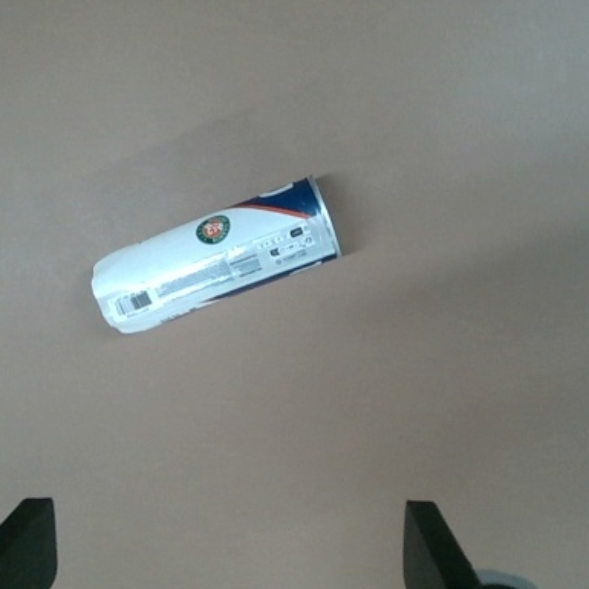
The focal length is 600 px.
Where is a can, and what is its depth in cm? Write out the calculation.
Pixel: (271, 236)
Edges: (98, 302), (328, 215)
Size in pixels = sqrt((328 - 98)^2 + (302 - 215)^2) = 246 px
Actual size ≈ 20.7 cm
Depth = focal length * actual size / size in pixels = 600 * 20.7 / 246 = 50.5 cm
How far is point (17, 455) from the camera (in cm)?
60.5
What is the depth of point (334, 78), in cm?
52.9
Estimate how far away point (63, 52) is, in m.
0.54
